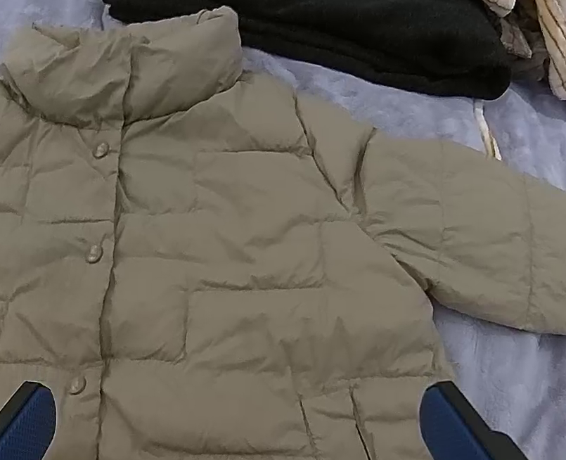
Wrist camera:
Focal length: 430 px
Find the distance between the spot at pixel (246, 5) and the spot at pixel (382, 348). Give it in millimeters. It comes to 368 mm.
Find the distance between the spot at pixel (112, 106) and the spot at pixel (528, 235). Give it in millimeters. It comes to 381 mm.
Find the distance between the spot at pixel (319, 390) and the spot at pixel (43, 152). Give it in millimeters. It comes to 293 mm.
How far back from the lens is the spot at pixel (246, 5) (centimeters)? The camera is 42.5 cm from the spot at pixel (246, 5).
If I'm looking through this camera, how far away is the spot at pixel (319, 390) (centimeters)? 27.1 cm, roughly.
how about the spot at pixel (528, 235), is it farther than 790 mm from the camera no
